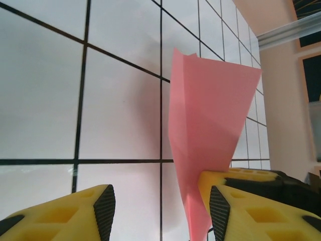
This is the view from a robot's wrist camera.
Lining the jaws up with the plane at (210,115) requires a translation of 4.1 cm right and 0.4 cm up.
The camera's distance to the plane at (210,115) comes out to 16.4 cm.
